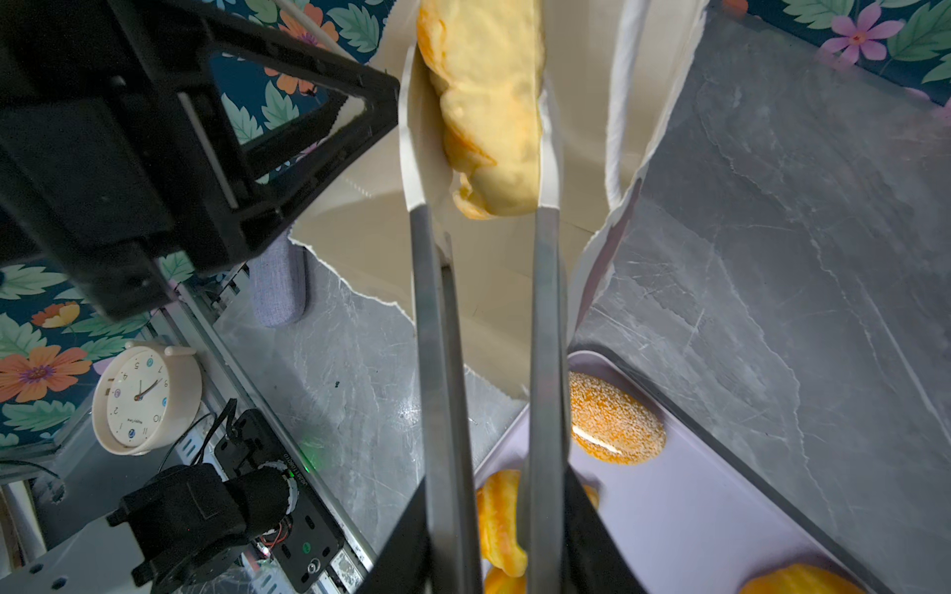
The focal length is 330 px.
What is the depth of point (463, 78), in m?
0.113
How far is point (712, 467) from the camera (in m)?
0.317
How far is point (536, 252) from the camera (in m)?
0.089
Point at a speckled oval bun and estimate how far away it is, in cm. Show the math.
Position in the image: (615, 429)
Opposite edges: (589, 453), (627, 394)
Apparent span = √((627 - 589)² + (453 - 394)²) = 70 px
Physical span ≈ 6.1 cm
Depth = focal length · physical span / apparent span = 330 · 6.1 / 70 = 28.8 cm
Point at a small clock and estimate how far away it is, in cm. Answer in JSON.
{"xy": [146, 397], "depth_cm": 42.2}
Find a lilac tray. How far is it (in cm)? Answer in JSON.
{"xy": [705, 528], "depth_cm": 30.9}
